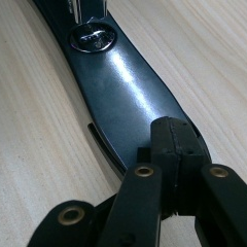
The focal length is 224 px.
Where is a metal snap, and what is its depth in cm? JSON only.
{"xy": [91, 35], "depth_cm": 13.5}
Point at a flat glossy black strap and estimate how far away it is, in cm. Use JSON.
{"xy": [131, 98], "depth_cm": 12.4}
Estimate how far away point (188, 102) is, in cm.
14.4
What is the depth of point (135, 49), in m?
0.137
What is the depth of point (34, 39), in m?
0.145
